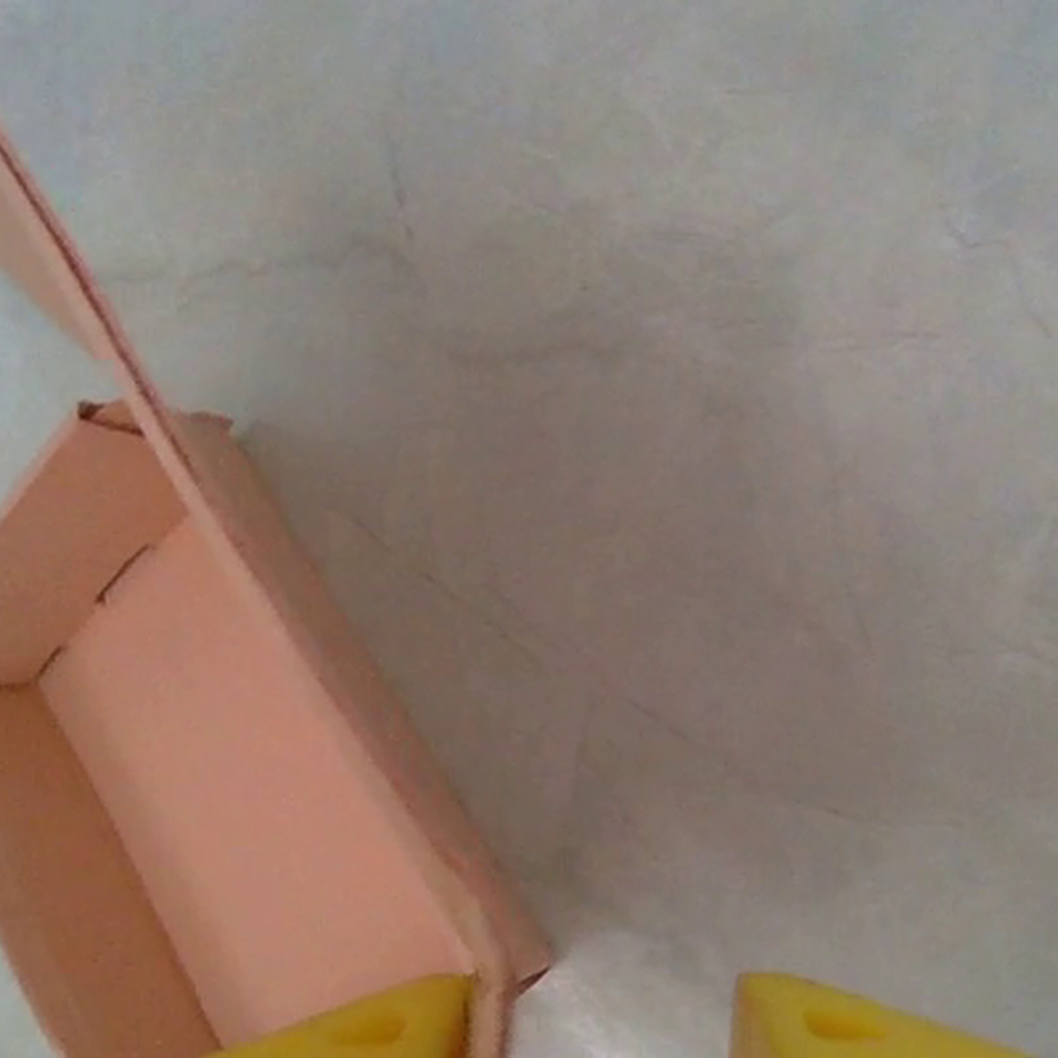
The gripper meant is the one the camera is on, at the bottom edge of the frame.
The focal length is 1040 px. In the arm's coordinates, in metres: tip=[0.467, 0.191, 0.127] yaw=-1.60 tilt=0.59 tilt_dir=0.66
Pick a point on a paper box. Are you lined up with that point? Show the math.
Paper box: at (207, 768)
Spot straight below the gripper: (836, 811)
Error right in the picture ≈ -0.154 m
Error up in the picture ≈ 0.001 m
Picture right, in the arm's axes = (cos(yaw), sin(yaw)) = (cos(-1.60), sin(-1.60)) = (-0.029, -1.000)
Picture up, in the arm's axes = (-sin(yaw), cos(yaw)) = (1.000, -0.029)
Move = error right * picture right + error up * picture up = -0.154 * (-0.029, -1.000) + 0.001 * (1.000, -0.029) = (0.005, 0.154) m
New position = tip + move = (0.467, 0.191) + (0.005, 0.154) = (0.472, 0.345) m
Distance to move = sqrt(0.005^2 + 0.154^2) = 0.154 m
Lined up (within 0.02 m)? 0.154 >= 0.02, so no
